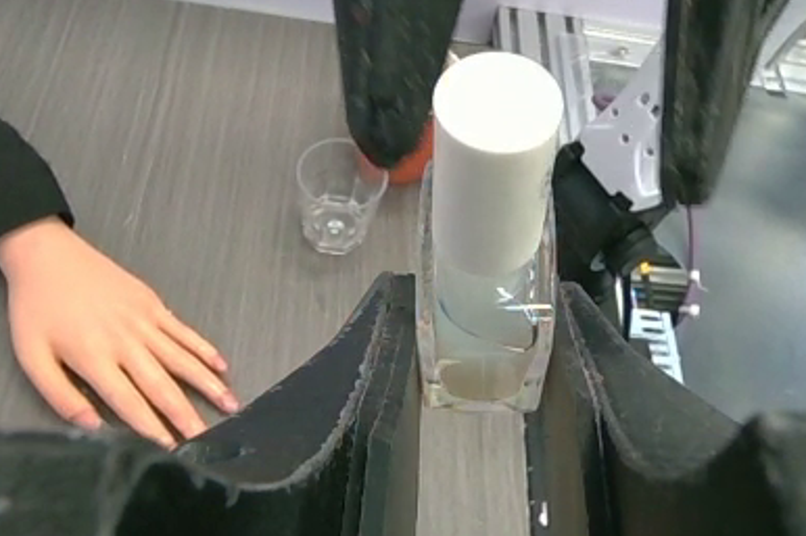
* **the white cap camera range:** 10 cm
* **camera-to-small bottle distance:** 12 cm
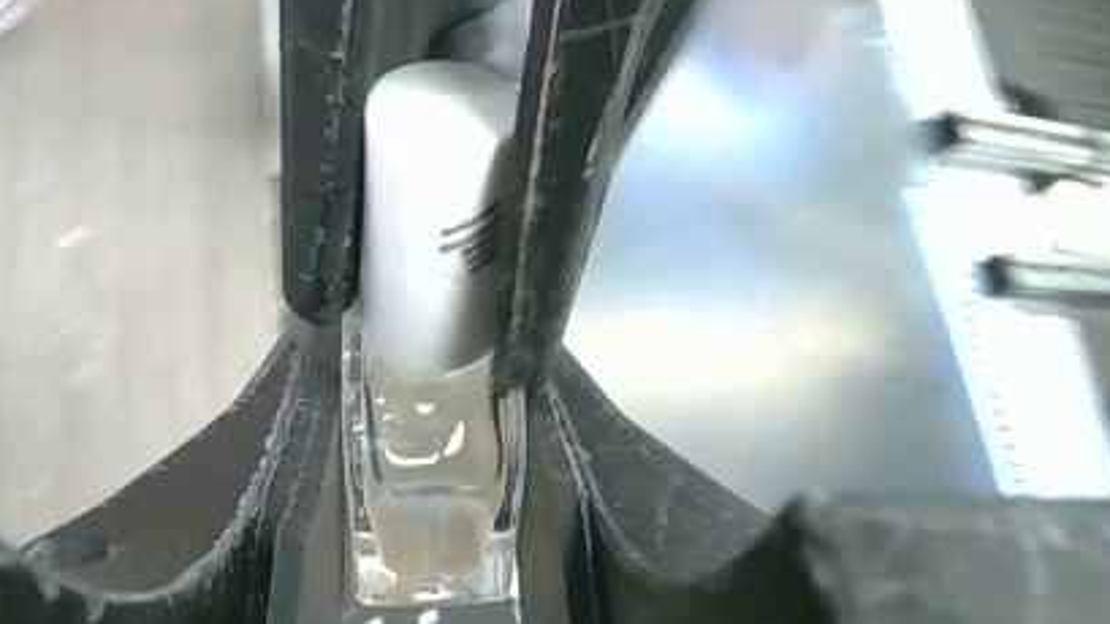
* **the white cap located at column 441, row 120 camera range:** 10 cm
